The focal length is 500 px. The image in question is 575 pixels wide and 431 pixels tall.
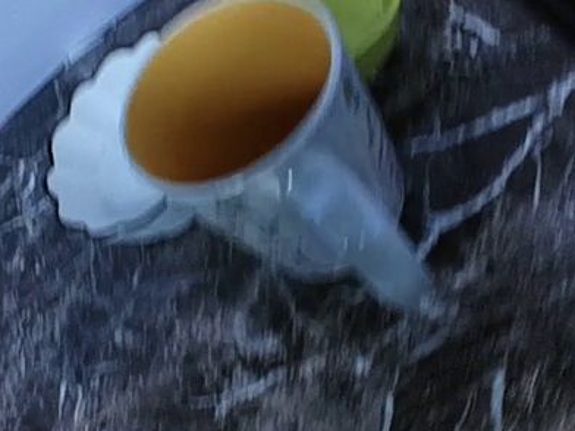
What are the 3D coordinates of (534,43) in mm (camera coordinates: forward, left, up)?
(255, -141, 101)

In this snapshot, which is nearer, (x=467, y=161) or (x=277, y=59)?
(x=277, y=59)

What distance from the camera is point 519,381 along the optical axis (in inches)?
7.99

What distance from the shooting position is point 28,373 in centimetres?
31.8

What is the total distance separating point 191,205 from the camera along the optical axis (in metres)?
0.17

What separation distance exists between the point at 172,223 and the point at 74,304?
0.333 ft

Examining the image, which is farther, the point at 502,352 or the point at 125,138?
the point at 502,352

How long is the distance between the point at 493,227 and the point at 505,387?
0.254ft

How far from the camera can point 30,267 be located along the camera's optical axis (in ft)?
1.15

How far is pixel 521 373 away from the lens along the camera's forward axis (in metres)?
0.20

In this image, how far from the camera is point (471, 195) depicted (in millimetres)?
241

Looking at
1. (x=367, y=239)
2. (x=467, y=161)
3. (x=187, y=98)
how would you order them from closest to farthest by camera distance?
(x=367, y=239), (x=187, y=98), (x=467, y=161)

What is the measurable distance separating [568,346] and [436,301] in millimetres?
68

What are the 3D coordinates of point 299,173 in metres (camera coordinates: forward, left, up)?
(0.155, -0.004, 0.013)

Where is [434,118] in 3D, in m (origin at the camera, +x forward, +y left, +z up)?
(0.263, -0.080, 0.054)

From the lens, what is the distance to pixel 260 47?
191 millimetres

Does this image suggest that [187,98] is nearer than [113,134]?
Yes

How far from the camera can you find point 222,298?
10.89 inches

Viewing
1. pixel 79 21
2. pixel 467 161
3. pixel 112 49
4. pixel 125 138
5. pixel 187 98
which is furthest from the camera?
pixel 79 21

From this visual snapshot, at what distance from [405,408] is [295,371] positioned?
5.9cm

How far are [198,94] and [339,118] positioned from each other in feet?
0.23

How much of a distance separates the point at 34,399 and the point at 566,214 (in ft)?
1.16

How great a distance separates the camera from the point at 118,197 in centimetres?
28.1
